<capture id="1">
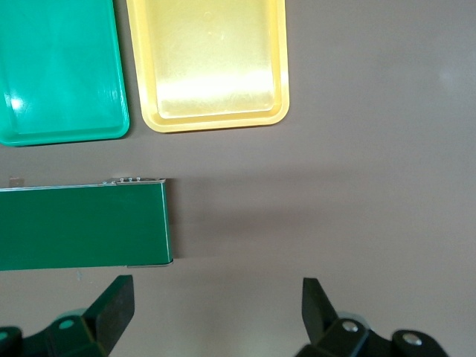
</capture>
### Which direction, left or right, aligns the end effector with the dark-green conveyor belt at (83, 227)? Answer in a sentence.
Measured against the claw, the dark-green conveyor belt at (83, 227) lies left.

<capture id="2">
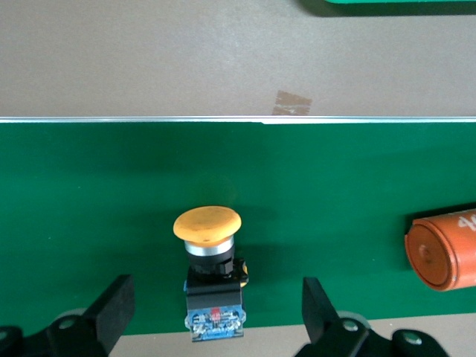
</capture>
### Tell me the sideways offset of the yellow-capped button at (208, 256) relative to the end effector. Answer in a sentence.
Centering the tool tip on the yellow-capped button at (208, 256) calls for a sideways translation of 0.006 meters to the left.

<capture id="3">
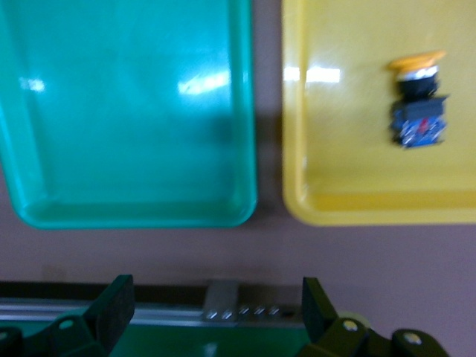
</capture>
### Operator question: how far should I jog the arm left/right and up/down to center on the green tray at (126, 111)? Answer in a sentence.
To aim the arm at the green tray at (126, 111), jog it 0.102 meters to the left and 0.113 meters up.

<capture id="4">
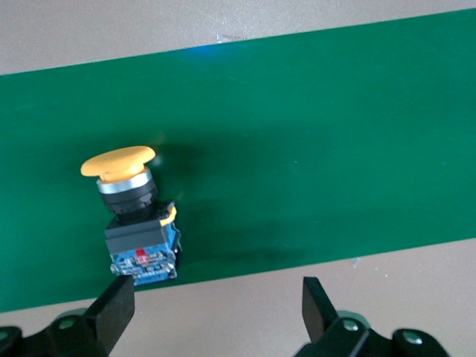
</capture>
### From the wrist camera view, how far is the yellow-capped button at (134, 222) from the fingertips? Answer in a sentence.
From the end effector fingertips to the yellow-capped button at (134, 222) it is 0.060 meters.

